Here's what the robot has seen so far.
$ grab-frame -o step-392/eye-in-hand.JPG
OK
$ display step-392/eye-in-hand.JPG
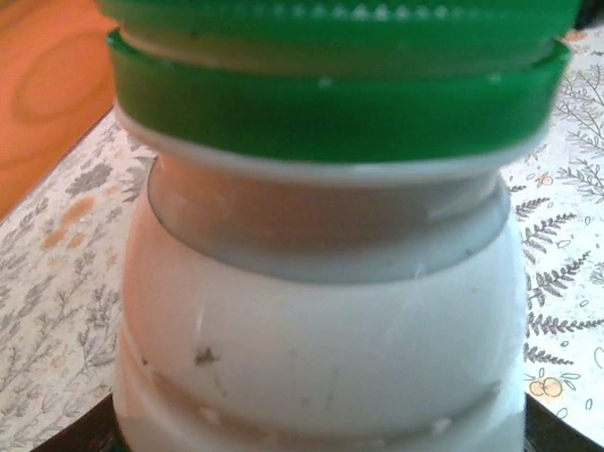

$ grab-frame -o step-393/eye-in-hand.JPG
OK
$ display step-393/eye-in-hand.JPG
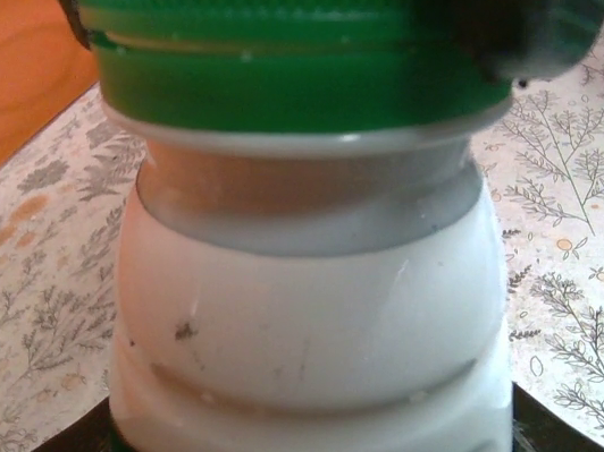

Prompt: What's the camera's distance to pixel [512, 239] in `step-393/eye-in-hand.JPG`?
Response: roughly 10.7 inches

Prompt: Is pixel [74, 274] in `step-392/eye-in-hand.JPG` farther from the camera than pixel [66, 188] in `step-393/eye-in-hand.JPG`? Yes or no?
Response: no

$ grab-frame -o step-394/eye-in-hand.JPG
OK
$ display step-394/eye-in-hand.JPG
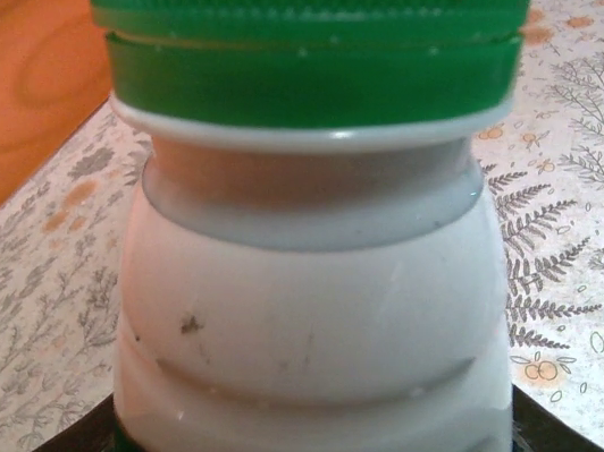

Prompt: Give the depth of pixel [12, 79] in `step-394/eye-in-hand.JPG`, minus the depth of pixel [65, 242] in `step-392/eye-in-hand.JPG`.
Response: 5.5 inches

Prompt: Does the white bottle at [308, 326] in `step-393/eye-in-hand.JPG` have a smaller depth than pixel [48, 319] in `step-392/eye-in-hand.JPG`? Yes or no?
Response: yes

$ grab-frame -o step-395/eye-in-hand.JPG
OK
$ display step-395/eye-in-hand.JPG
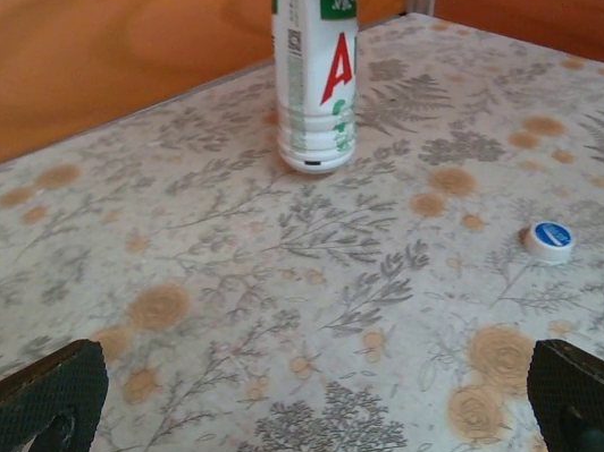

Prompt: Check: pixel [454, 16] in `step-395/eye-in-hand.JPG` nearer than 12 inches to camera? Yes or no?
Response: no

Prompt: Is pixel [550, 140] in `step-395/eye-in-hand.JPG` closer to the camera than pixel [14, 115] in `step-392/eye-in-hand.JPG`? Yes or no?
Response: yes

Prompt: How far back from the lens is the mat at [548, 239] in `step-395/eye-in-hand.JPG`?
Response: roughly 12.1 inches

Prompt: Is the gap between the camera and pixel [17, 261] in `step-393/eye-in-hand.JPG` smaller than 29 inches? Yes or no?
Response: yes

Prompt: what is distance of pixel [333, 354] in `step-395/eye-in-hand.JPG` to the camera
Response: roughly 10.5 inches

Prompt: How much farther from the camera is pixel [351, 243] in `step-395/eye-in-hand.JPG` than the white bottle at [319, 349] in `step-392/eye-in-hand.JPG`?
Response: 11.3 inches

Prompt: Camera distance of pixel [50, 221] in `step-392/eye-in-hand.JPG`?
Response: roughly 19.1 inches

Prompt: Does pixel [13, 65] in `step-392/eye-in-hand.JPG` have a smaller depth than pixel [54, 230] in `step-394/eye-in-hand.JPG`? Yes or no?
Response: no

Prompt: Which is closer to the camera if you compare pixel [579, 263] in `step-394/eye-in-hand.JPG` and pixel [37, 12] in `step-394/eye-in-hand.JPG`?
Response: pixel [579, 263] in `step-394/eye-in-hand.JPG`

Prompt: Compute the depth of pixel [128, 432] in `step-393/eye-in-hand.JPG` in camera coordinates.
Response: roughly 2.6 inches

